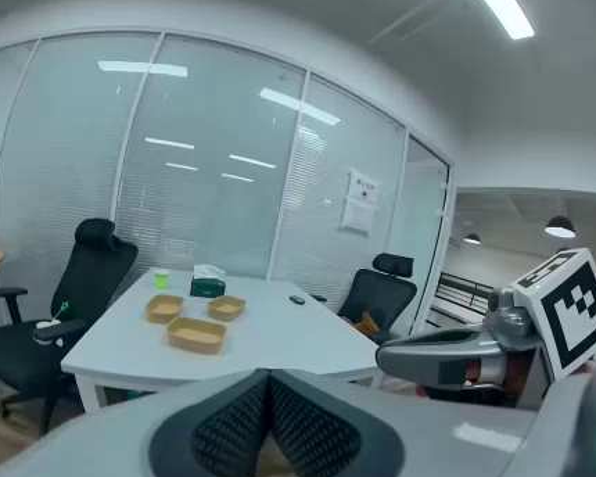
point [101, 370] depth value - 0.9 ft
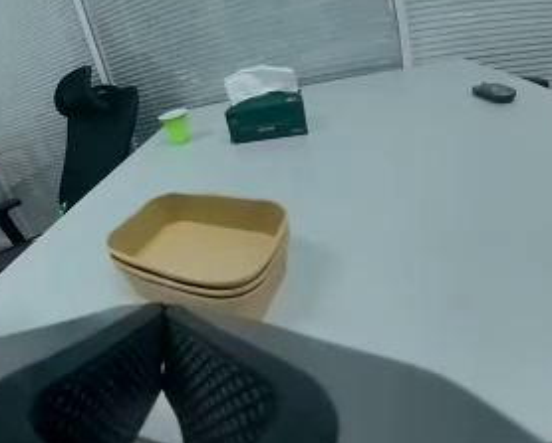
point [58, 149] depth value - 3.8 ft
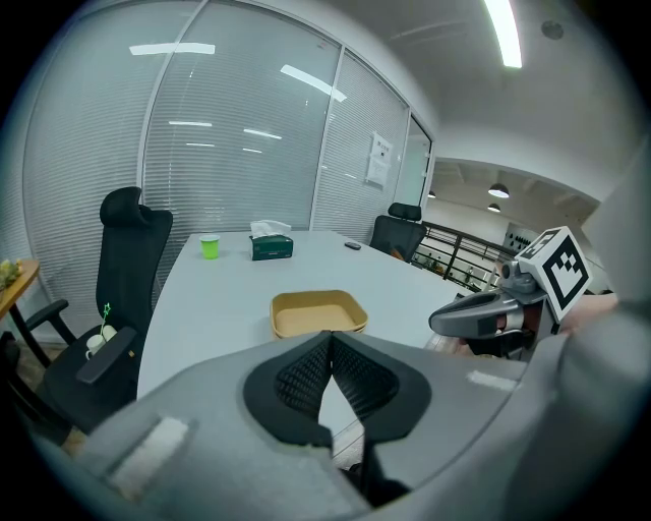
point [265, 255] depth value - 1.8 ft
